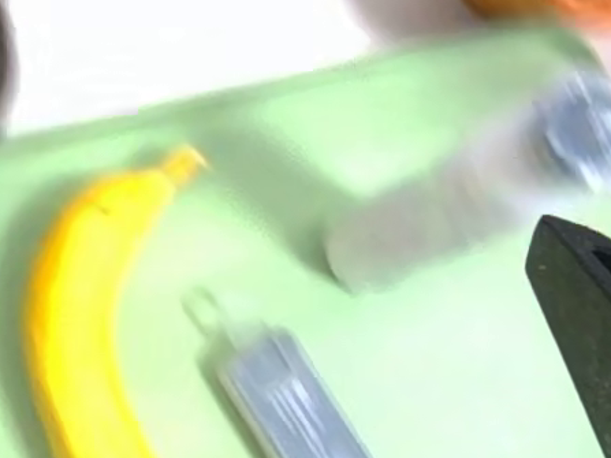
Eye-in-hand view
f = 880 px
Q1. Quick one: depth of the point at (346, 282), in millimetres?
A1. 389 millimetres.

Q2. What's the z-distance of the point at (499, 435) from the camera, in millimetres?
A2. 403 millimetres.

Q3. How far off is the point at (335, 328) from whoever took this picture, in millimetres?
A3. 387 millimetres.

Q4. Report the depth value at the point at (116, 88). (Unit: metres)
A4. 0.378 metres.

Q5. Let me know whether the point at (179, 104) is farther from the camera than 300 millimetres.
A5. Yes.

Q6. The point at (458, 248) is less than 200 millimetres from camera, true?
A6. No.

